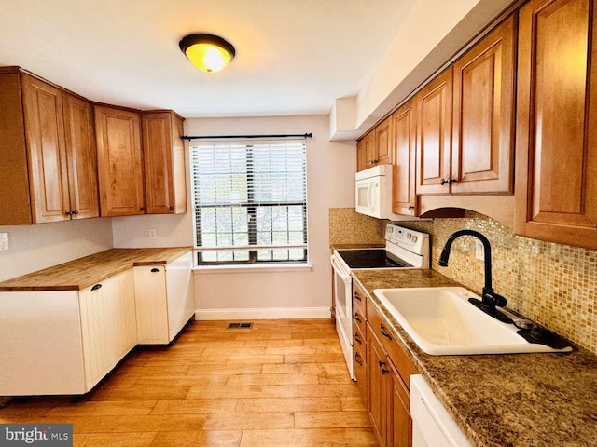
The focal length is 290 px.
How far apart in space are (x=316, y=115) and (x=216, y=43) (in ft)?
6.03

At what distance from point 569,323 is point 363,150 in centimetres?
231

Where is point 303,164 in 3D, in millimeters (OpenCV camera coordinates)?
(61, -702, 3461)

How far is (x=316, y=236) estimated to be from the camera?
3.50 meters

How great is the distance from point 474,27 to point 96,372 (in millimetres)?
3114

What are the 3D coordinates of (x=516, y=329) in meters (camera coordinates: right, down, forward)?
(0.91, 0.44, 1.21)

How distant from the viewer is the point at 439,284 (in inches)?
72.5

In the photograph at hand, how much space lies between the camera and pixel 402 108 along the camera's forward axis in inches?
79.4

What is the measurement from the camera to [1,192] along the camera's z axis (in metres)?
2.04

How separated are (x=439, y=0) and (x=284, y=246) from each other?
2.74 metres

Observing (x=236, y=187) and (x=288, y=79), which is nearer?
(x=288, y=79)

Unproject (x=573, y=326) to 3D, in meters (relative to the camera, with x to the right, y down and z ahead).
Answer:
(1.04, 0.39, 1.11)

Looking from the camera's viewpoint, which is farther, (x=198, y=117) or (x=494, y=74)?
(x=198, y=117)

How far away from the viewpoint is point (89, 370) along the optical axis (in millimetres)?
2141

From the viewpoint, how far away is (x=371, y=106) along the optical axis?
2.24 m

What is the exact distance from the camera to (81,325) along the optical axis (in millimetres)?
2086

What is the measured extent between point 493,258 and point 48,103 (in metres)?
3.25

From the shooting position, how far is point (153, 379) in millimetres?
2414

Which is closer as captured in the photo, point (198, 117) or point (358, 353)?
point (358, 353)

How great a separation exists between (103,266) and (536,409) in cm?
297

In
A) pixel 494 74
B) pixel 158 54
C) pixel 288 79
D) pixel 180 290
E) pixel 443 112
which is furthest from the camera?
pixel 180 290

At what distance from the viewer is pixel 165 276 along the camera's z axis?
2828 mm

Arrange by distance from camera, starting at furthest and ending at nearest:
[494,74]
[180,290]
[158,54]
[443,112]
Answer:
1. [180,290]
2. [158,54]
3. [443,112]
4. [494,74]
